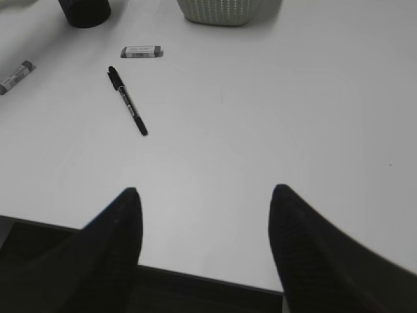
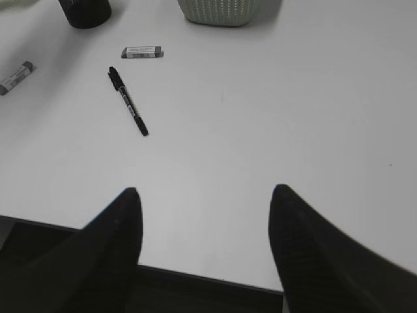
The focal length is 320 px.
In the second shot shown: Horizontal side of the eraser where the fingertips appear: right
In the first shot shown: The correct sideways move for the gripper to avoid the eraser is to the right.
